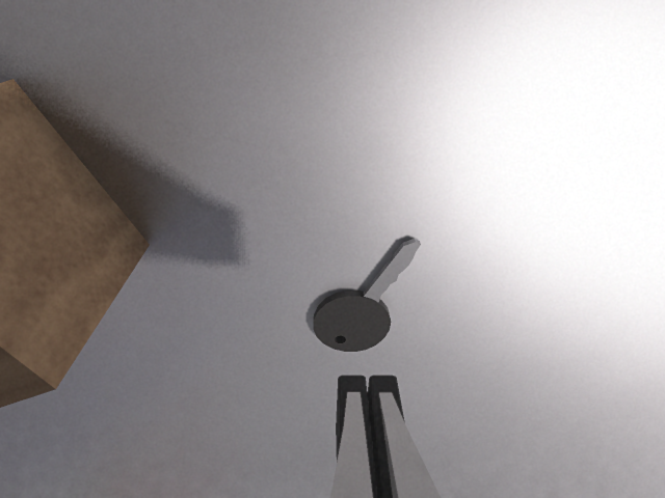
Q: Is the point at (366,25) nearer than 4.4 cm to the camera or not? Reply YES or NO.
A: NO
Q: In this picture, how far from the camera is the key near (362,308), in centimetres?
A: 13.5 cm
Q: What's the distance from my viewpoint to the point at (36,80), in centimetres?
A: 9.6 cm
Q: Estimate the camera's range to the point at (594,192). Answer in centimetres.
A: 11.5 cm
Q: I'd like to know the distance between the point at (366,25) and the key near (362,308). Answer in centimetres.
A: 8.3 cm
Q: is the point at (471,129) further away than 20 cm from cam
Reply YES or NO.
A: NO
